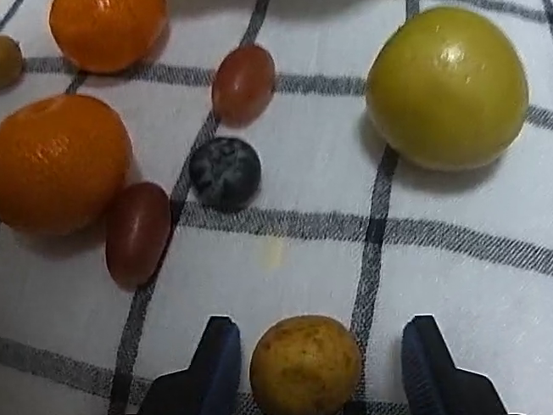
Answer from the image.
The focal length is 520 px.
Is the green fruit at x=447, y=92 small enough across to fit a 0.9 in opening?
No.
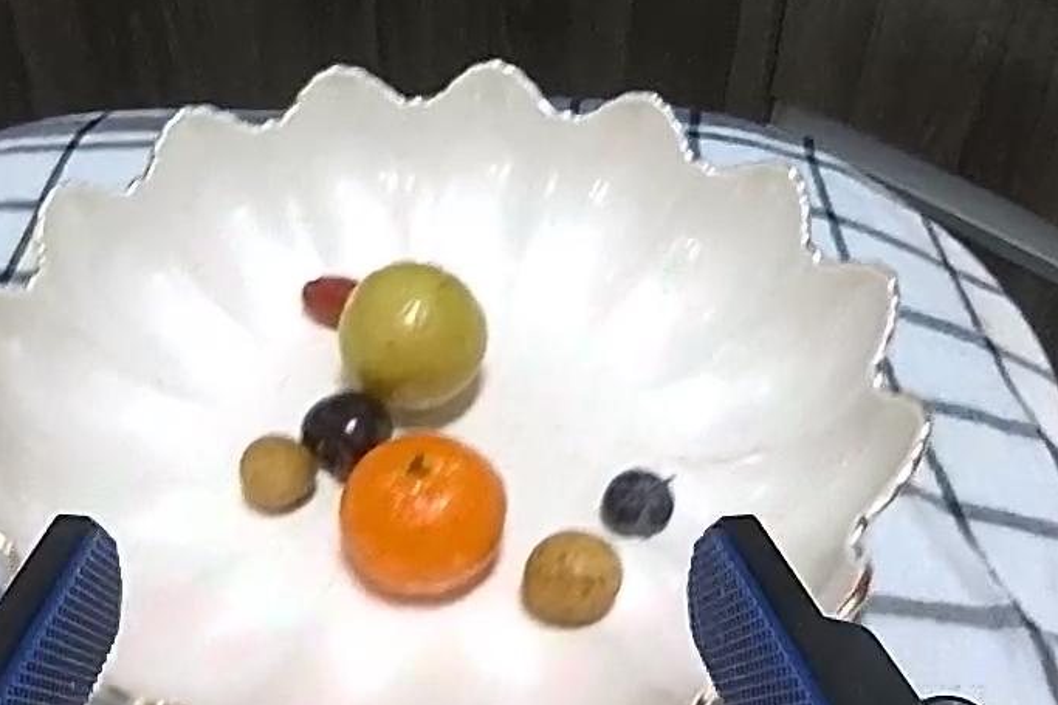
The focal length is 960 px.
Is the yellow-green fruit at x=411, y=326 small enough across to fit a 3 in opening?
Yes.
